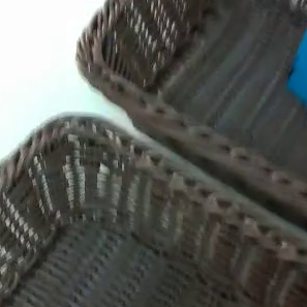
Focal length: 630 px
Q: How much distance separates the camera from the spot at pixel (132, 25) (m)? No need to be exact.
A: Around 0.41 metres.
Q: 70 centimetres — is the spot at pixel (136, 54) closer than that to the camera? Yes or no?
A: Yes.
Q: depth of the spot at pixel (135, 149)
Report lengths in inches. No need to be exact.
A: Around 14 inches.
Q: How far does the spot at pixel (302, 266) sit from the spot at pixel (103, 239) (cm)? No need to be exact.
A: Around 12 centimetres.
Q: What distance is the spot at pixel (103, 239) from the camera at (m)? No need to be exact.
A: Around 0.39 metres.
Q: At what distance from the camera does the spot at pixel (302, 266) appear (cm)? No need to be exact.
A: Around 33 centimetres.
